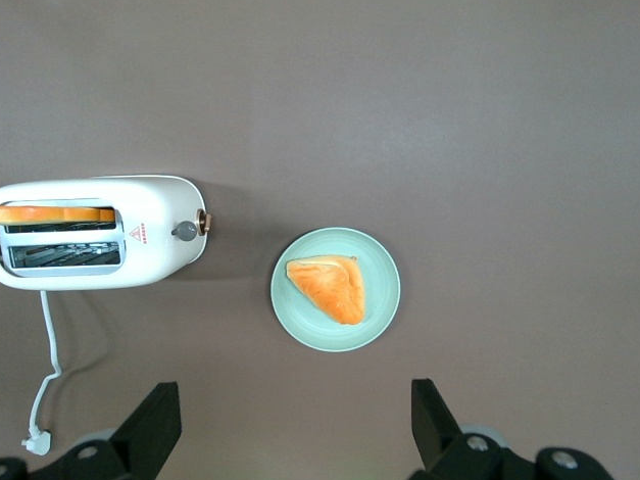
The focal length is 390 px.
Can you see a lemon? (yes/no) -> no
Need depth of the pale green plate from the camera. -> about 24.7 inches
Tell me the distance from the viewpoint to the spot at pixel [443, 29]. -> about 22.5 inches
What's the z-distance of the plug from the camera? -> about 25.6 inches
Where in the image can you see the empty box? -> empty box not found
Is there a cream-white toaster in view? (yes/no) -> yes
